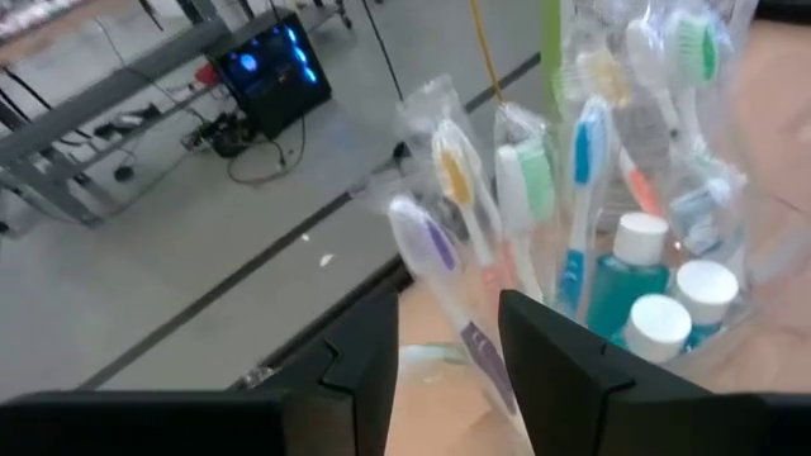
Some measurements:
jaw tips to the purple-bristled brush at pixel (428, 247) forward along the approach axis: 0.018 metres
